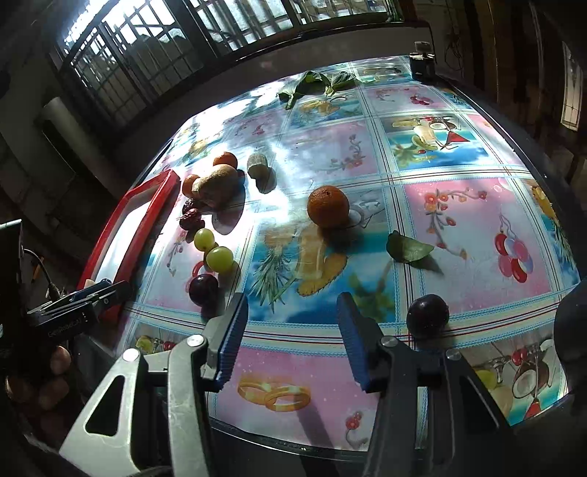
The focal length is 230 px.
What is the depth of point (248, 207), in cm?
25.9
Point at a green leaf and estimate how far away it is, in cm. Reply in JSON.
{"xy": [409, 249], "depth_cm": 15.5}
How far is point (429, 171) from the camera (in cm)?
19.1
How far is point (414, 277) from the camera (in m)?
0.14
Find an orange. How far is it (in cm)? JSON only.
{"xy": [327, 206], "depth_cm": 17.8}
